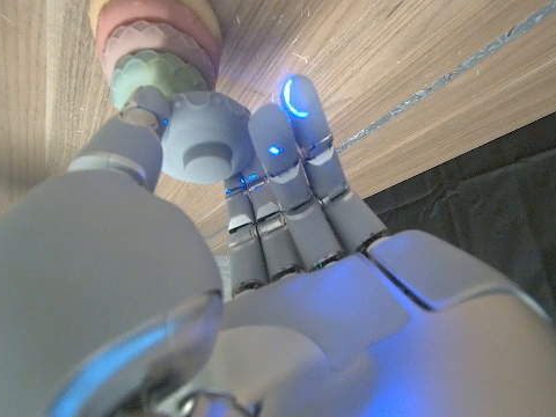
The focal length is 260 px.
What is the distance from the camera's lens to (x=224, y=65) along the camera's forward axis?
245mm

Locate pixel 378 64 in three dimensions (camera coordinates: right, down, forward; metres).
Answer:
(0.104, -0.137, 0.271)

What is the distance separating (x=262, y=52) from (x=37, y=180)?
360mm

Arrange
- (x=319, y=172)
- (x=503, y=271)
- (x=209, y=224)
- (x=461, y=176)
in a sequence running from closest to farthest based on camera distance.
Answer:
(x=319, y=172) < (x=503, y=271) < (x=461, y=176) < (x=209, y=224)

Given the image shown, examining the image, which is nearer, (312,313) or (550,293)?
(312,313)

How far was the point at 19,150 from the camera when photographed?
30.9 cm

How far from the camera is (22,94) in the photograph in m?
0.243

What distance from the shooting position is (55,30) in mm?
198

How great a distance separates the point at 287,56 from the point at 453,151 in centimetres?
39.6

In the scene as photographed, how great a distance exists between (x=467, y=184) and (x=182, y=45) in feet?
1.752

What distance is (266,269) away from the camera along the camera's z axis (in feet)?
0.388

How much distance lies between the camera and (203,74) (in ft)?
0.614

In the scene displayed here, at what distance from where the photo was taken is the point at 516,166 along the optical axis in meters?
0.440

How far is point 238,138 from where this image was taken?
0.138 m

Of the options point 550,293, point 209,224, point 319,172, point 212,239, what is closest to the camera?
point 319,172

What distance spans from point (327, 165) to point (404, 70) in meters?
0.241

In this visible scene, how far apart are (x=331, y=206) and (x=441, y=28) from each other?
0.795 feet

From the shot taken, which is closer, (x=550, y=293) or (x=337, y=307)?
(x=337, y=307)

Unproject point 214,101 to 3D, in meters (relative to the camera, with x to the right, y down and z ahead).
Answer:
(-0.031, -0.048, 0.128)

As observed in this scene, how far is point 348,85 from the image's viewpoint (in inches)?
11.51

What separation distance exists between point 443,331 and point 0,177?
507 millimetres

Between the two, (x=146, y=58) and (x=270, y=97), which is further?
(x=270, y=97)

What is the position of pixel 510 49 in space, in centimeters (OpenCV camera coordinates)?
(25.0, -15.7, 28.0)
